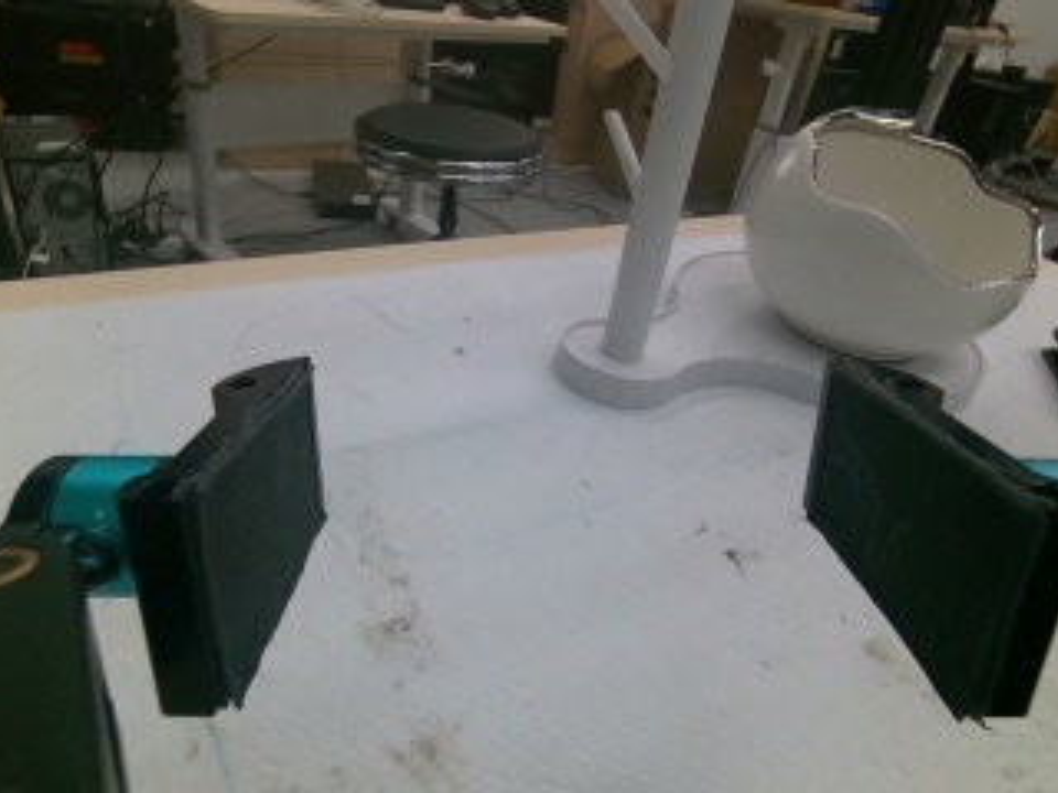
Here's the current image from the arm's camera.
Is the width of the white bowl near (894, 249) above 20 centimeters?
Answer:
No.
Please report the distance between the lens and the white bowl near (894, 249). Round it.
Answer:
31 centimeters.
